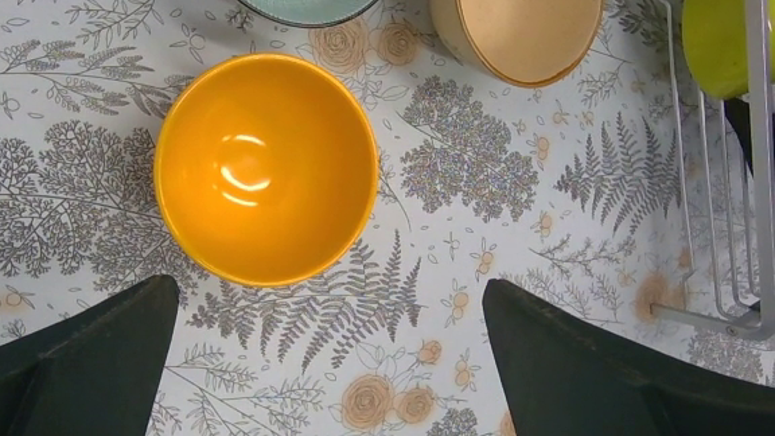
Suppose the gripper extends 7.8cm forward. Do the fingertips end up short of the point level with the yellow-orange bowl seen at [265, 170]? yes
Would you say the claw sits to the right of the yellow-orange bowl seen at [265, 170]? yes
